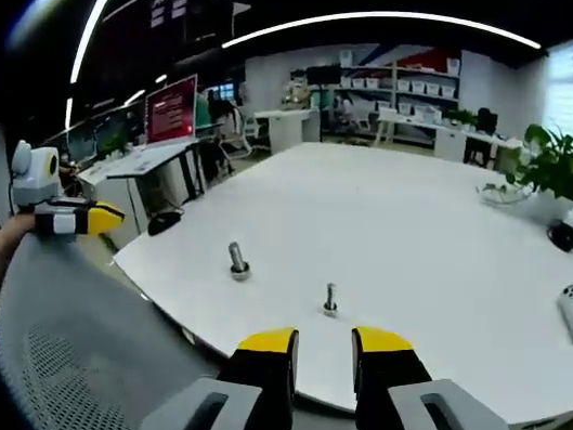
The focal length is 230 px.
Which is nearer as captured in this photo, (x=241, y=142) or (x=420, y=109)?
(x=241, y=142)

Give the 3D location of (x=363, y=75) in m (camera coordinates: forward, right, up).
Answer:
(4.736, 1.800, 3.553)

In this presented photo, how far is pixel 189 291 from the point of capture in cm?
38.6

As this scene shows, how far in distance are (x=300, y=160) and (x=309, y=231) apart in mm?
585

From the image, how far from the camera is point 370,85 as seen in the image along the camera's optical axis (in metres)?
4.739

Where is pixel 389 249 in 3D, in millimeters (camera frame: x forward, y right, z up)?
(429, 209, -70)

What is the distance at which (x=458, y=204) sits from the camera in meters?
0.564

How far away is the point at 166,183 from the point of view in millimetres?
2185

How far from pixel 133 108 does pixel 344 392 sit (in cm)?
573.1

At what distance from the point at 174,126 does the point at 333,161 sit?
0.689m

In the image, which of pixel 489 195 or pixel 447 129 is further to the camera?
pixel 447 129

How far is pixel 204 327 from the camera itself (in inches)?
12.32

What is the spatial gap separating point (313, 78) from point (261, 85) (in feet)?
7.630

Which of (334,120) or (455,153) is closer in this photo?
(455,153)

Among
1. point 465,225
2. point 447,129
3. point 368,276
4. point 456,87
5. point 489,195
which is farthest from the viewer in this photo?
point 456,87

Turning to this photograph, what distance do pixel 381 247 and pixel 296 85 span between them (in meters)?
5.568

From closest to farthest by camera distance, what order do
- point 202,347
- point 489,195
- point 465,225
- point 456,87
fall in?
point 202,347 < point 465,225 < point 489,195 < point 456,87

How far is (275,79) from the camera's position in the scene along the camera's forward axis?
213.05 inches

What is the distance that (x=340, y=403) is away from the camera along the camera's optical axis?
193 millimetres

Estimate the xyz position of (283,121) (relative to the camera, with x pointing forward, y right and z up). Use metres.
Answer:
(3.792, -0.087, 1.635)

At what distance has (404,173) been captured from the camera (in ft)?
2.646

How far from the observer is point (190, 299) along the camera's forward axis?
368 mm

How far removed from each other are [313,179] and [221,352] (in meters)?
0.653
